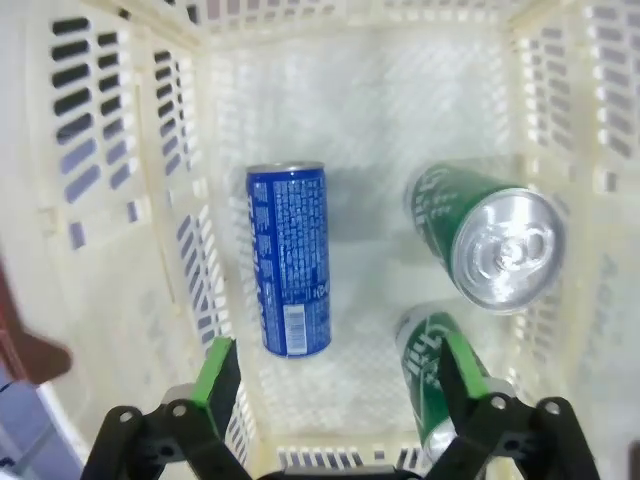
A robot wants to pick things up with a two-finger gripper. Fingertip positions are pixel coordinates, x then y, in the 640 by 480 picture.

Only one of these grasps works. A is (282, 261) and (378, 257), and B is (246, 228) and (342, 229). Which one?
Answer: B

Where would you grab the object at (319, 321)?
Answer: [[252, 265], [340, 258]]

